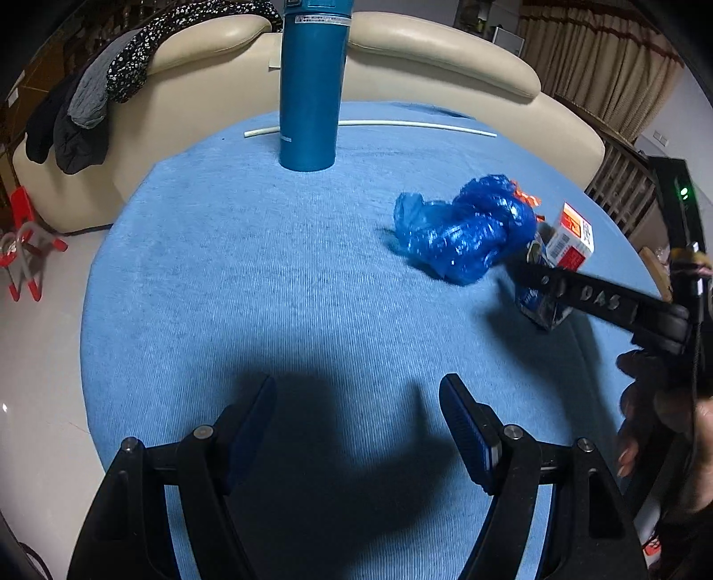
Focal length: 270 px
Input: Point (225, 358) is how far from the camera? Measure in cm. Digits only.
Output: 14.3
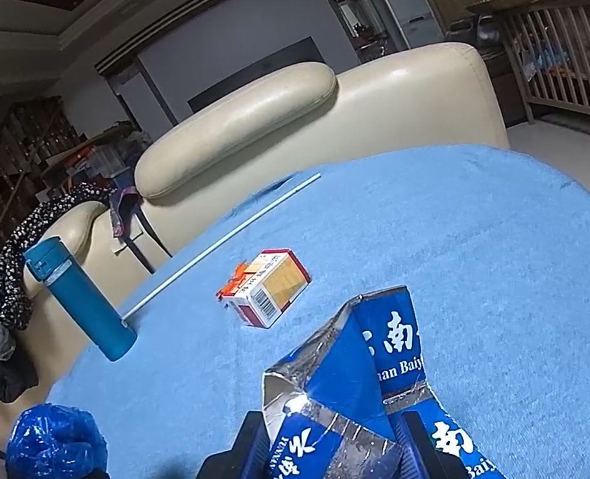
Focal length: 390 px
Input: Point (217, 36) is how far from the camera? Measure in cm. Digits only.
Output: 420.5
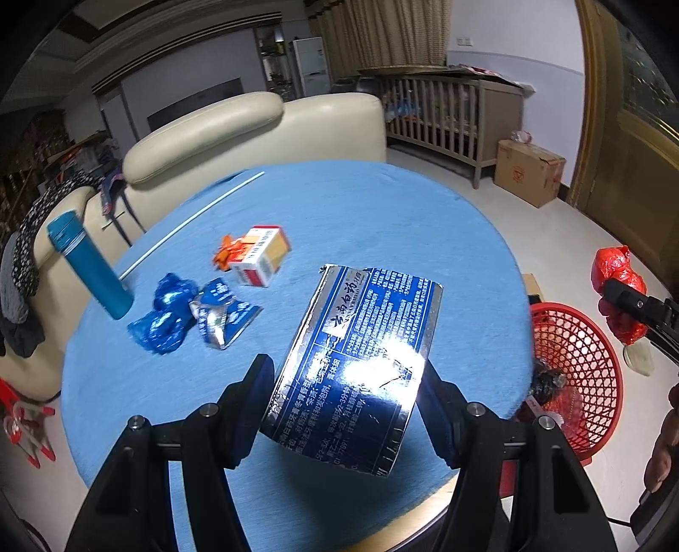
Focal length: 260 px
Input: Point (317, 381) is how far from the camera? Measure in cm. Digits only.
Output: 9.7
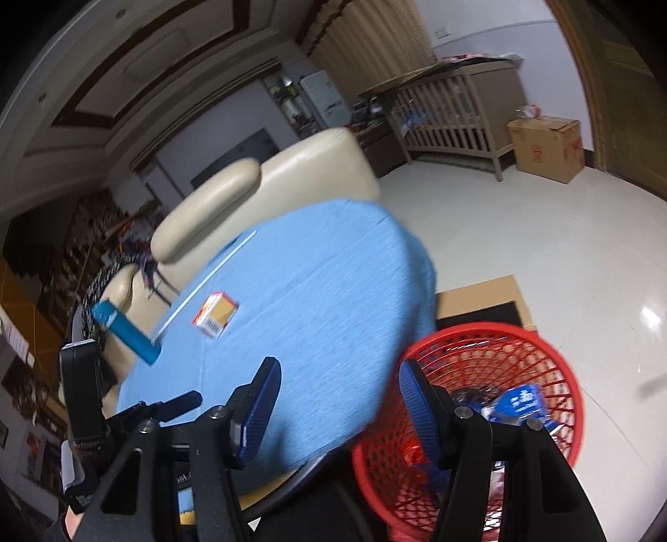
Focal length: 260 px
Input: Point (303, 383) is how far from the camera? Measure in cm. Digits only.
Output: 27.5
